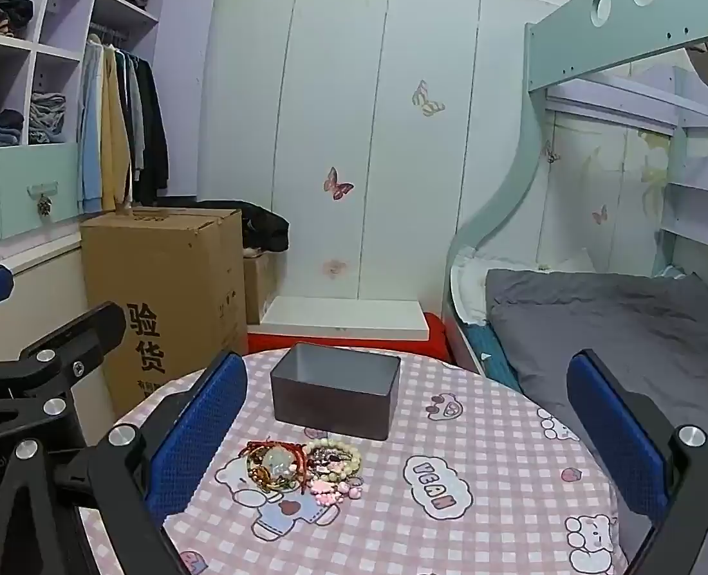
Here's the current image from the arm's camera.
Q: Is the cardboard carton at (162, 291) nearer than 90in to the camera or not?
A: Yes.
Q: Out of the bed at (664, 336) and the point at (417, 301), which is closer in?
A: The bed at (664, 336).
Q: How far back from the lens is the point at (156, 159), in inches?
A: About 53.9in.
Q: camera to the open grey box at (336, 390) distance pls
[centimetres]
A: About 43.3cm.
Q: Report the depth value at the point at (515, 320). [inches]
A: About 48.2in.
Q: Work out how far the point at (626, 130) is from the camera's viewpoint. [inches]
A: About 56.0in.
